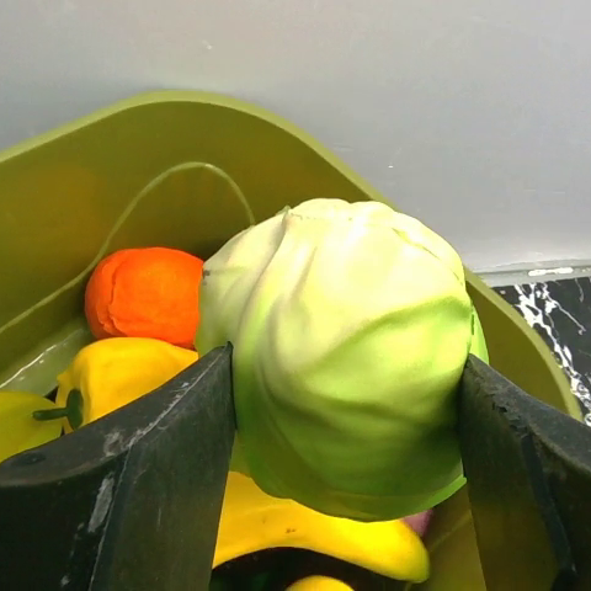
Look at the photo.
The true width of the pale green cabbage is 0.066 metres.
